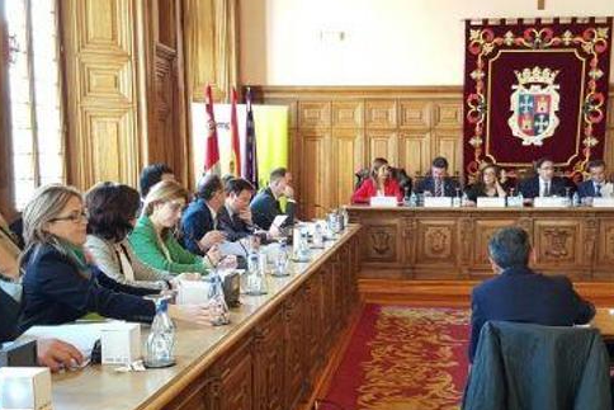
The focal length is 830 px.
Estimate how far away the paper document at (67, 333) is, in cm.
250.2
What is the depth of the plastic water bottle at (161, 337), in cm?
248.0
